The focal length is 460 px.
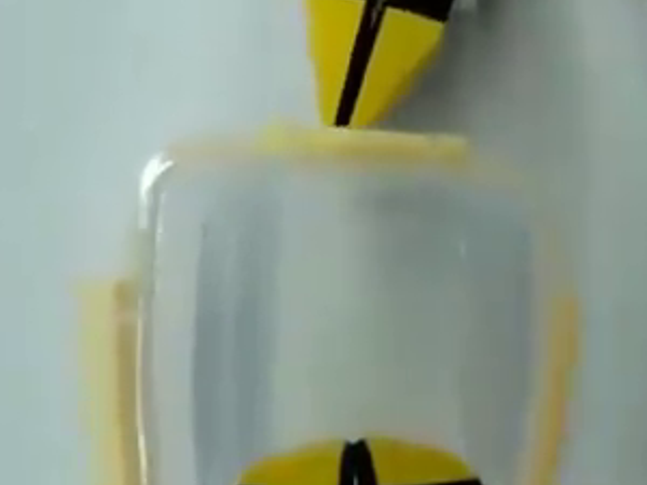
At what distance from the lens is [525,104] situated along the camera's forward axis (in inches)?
8.54

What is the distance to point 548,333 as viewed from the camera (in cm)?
21.2

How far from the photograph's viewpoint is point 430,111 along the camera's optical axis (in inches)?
8.40

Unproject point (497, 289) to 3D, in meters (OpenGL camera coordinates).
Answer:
(0.085, -0.024, -0.211)

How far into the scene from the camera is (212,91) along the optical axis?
208mm

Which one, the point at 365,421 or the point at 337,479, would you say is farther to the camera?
the point at 365,421

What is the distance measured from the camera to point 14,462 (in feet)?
0.630

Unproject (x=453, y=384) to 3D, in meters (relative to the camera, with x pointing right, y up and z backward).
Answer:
(0.063, -0.070, -0.208)

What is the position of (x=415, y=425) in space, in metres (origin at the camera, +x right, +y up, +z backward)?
(0.043, -0.089, -0.205)

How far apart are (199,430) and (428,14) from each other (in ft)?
0.663

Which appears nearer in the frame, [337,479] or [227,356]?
[337,479]

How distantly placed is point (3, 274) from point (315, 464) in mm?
200

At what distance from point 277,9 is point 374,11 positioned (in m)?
0.087

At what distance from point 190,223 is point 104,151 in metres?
0.059

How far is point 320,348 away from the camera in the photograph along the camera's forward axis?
0.673 ft

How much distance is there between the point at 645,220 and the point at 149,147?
0.904 feet

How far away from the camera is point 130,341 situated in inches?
7.89

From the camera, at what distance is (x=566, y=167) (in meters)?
0.217

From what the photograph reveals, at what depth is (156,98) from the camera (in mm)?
207

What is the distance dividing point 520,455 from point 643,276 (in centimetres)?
12.5

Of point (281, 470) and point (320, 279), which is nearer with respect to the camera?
point (281, 470)
